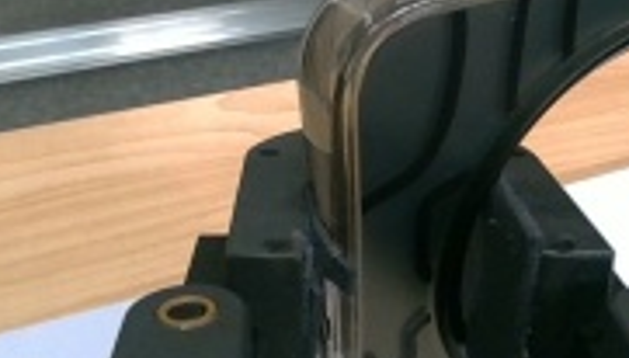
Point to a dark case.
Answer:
[404,293]

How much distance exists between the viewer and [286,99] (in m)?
0.365

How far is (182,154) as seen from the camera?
0.339 meters

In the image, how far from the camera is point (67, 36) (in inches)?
48.26

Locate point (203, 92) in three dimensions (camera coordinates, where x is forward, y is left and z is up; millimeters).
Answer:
(1228, 181, 141)

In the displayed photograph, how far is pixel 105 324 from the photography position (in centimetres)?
26.9

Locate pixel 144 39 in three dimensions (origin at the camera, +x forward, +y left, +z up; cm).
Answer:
(125.2, 28.4, 23.1)

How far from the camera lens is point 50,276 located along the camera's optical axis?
296mm

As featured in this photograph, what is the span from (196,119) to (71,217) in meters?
0.074

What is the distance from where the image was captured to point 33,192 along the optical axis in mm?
316

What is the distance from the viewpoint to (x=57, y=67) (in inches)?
47.23

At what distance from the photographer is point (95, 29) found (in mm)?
1246
